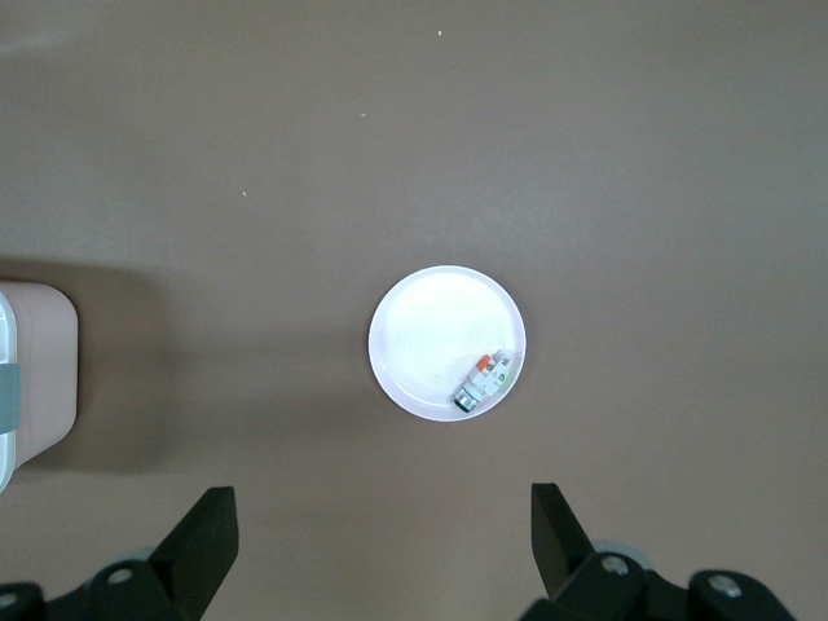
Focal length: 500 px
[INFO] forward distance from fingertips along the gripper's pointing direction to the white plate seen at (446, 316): 17 inches.
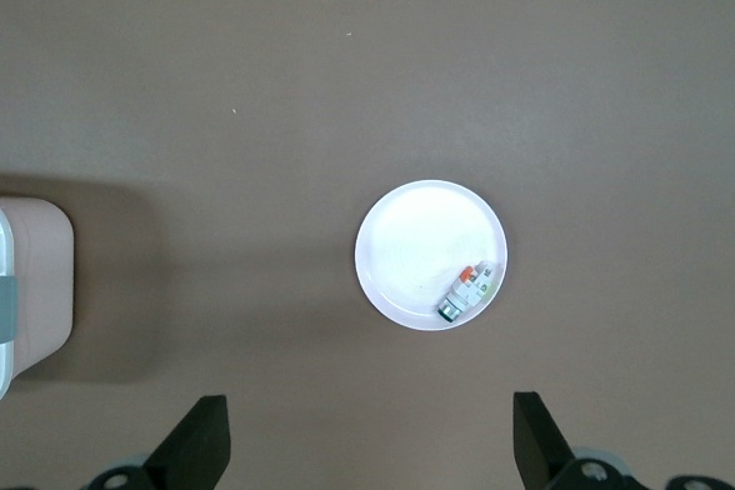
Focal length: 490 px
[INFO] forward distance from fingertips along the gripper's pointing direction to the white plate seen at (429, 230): 17 inches.
